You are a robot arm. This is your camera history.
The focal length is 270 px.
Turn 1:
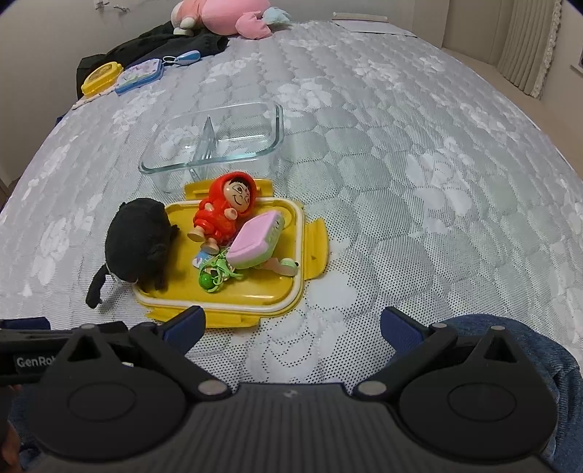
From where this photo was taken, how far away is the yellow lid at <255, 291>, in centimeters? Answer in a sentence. From the lens, the yellow lid at <255, 291> is about 24.9 cm away.
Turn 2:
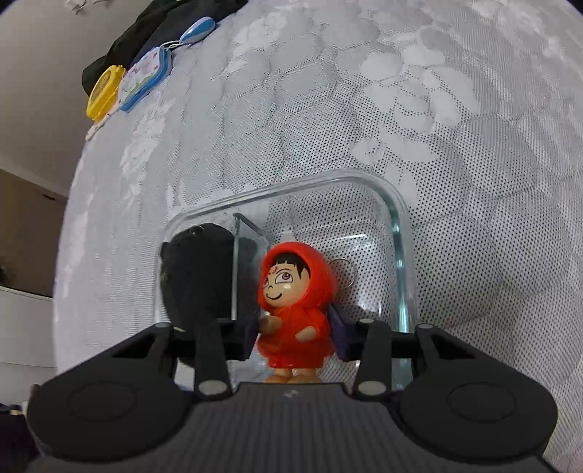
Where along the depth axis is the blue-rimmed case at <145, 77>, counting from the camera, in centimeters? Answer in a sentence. From the viewpoint of this photo, the blue-rimmed case at <145, 77> is 40.0 cm away.
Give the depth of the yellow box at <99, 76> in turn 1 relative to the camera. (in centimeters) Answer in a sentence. The yellow box at <99, 76> in turn 1 has a depth from the camera of 58.8 cm.
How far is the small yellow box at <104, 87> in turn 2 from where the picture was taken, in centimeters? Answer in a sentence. The depth of the small yellow box at <104, 87> in turn 2 is 48.2 cm.
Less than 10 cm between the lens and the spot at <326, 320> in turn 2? no
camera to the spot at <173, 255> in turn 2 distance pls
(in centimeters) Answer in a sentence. The range from the camera to the spot at <173, 255> in turn 2 is 16.9 cm.
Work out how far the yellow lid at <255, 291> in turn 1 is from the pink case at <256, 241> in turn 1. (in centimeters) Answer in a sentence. distance from the yellow lid at <255, 291> in turn 1 to the pink case at <256, 241> in turn 1 is roughly 5.4 cm
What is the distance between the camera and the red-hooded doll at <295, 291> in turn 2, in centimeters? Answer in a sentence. The red-hooded doll at <295, 291> in turn 2 appears at a camera distance of 14.2 cm.
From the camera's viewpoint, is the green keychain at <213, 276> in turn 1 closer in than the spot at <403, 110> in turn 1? yes
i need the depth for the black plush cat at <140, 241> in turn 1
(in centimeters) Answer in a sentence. From where the picture was taken, the black plush cat at <140, 241> in turn 1 is about 21.9 cm away.
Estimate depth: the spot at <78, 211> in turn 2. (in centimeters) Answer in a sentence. In camera coordinates, the spot at <78, 211> in turn 2 has a depth of 45.0 cm.
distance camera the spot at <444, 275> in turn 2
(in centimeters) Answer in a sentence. As far as I can tell, the spot at <444, 275> in turn 2 is 15.3 cm from the camera.
